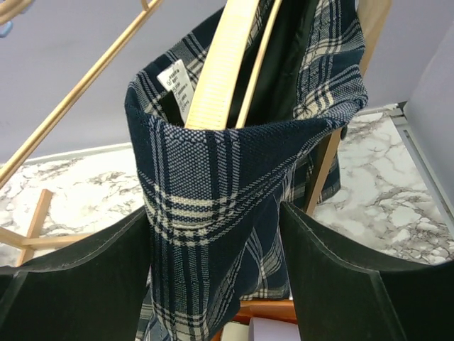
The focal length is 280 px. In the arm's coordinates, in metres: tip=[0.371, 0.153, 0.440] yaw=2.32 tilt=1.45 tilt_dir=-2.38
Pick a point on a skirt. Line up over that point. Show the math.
Skirt: pixel (213, 163)
Spot straight below the gripper: (257, 309)
Gap right in the picture: about 0.010 m (measured parallel to the ground, though from here the point appears left of the landing spot)
Gap up in the picture: about -0.013 m (measured parallel to the ground, though from here the point appears above the landing spot)
Picture right, in the arm's axes = (cos(yaw), sin(yaw)) = (cos(2.32), sin(2.32)) = (-0.681, 0.732)
Picture up, in the arm's axes = (-sin(yaw), cos(yaw)) = (-0.732, -0.681)
Move = gap right * picture right + gap up * picture up = 0.010 * (-0.681, 0.732) + (-0.013) * (-0.732, -0.681) = (0.003, 0.016) m
New position = tip + move = (0.371, 0.153) + (0.003, 0.016) = (0.374, 0.169) m
Distance to move = sqrt(0.003^2 + 0.016^2) = 0.016 m
Lined up already (within 0.02 m)? 0.016 < 0.02, so yes
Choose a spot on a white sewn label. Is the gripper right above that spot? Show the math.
White sewn label: pixel (176, 82)
Spot straight below the gripper: (257, 309)
Gap right in the picture: about -0.014 m
Gap up in the picture: about 0.050 m
Picture right, in the arm's axes = (cos(yaw), sin(yaw)) = (cos(2.32), sin(2.32)) = (-0.681, 0.732)
Picture up, in the arm's axes = (-sin(yaw), cos(yaw)) = (-0.732, -0.681)
Move = gap right * picture right + gap up * picture up = -0.014 * (-0.681, 0.732) + 0.050 * (-0.732, -0.681) = (-0.027, -0.044) m
New position = tip + move = (0.371, 0.153) + (-0.027, -0.044) = (0.344, 0.109) m
Distance to move = sqrt((-0.027)^2 + (-0.044)^2) = 0.052 m
Lined up (within 0.02 m)? 0.052 >= 0.02, so no
